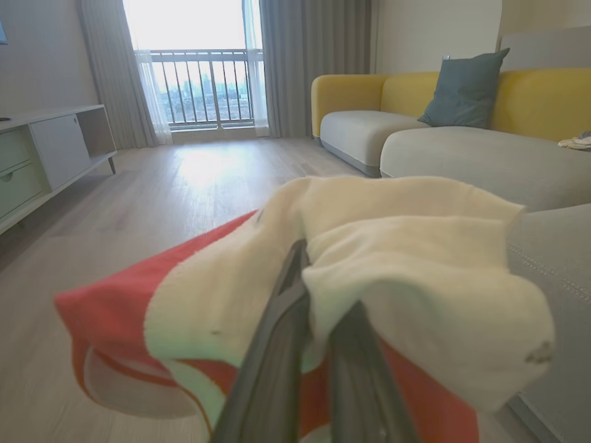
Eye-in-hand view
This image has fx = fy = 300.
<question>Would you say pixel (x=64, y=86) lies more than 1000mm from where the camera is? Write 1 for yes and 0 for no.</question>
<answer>1</answer>
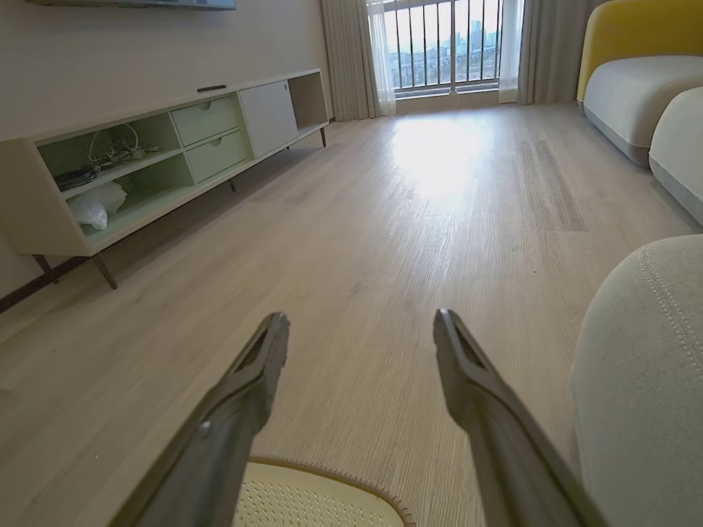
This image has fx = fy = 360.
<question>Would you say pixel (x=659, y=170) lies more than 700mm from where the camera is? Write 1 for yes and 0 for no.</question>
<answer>1</answer>
